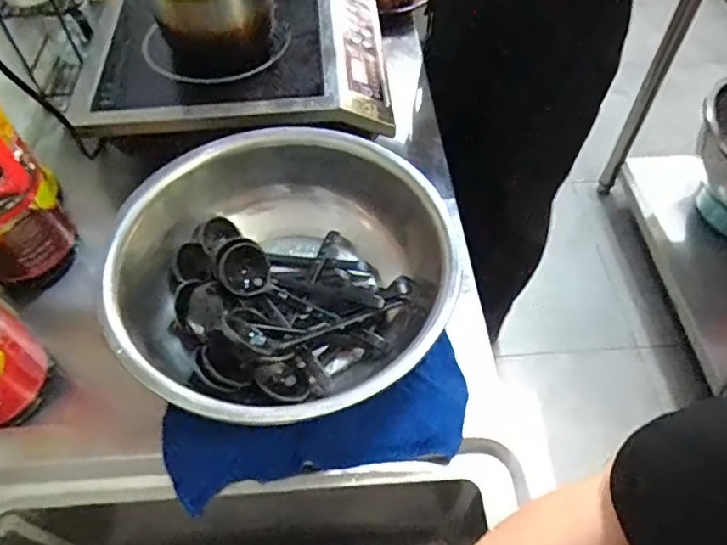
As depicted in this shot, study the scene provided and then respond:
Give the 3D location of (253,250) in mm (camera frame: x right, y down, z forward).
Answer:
(-126, -26, 660)

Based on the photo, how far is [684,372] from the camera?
1470 mm

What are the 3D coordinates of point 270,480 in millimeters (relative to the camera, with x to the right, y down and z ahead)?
(-88, 198, 545)

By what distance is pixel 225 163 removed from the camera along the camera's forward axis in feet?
2.224

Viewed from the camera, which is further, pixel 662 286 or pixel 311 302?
pixel 662 286

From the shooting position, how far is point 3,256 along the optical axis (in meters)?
0.644

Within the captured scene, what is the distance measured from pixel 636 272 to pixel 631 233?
4.28 inches

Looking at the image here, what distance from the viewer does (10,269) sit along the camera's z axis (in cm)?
65.7

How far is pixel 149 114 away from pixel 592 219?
48.80 inches

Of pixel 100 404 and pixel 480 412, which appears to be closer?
pixel 100 404

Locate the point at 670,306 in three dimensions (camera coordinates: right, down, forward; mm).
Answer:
(819, 90, 1534)

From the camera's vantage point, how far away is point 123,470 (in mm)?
545

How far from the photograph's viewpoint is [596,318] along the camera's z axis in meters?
1.508

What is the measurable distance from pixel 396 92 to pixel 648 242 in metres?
0.984

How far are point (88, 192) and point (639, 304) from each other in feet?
4.400

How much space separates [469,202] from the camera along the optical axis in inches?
48.43

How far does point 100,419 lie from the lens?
0.678 meters

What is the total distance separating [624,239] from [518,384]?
49.0 centimetres

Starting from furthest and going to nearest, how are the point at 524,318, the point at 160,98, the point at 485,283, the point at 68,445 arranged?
the point at 524,318, the point at 485,283, the point at 160,98, the point at 68,445

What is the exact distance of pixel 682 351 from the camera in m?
1.491

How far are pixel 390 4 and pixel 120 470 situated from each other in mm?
877

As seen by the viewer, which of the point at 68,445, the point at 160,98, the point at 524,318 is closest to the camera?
the point at 68,445
